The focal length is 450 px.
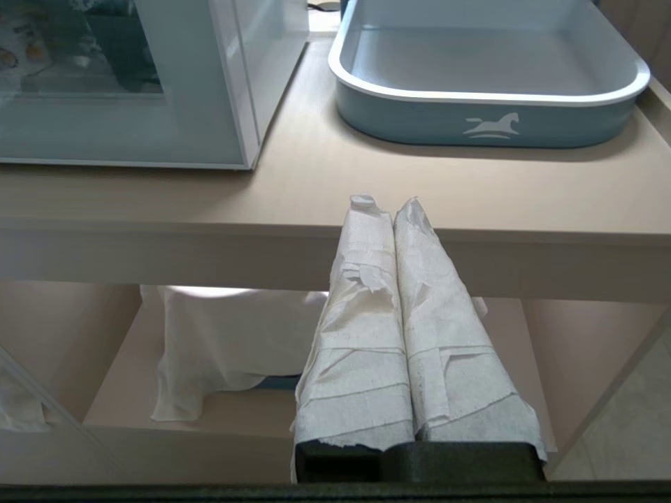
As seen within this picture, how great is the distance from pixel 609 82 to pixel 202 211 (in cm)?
48.6

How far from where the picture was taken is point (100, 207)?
1.432 ft

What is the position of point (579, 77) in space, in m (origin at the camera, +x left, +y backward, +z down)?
(-0.318, -0.582, -0.228)

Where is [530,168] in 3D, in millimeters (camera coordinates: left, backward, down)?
(-198, -455, -84)

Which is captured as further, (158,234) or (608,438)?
(608,438)

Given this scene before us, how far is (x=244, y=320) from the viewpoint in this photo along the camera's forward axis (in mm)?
709

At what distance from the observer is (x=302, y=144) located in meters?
0.497

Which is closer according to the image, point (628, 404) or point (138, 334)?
point (138, 334)

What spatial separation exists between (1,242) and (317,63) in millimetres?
439

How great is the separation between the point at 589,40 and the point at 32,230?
70.7 cm

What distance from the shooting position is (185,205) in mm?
433

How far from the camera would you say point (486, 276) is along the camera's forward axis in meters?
0.437

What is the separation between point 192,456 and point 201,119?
70.1 centimetres

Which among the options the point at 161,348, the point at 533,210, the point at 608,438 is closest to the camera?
the point at 533,210

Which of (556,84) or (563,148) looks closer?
(563,148)

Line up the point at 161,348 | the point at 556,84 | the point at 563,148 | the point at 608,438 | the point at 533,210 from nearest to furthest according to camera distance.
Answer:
the point at 533,210
the point at 563,148
the point at 556,84
the point at 161,348
the point at 608,438

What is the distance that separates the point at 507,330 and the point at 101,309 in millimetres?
785

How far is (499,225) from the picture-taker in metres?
0.397

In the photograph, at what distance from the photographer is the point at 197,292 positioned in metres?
0.690

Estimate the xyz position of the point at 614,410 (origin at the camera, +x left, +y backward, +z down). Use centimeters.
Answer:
(-74.1, -117.4, 42.3)

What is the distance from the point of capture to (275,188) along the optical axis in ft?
1.458

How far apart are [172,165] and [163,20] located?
0.449ft

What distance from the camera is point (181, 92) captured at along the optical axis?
1.304 ft
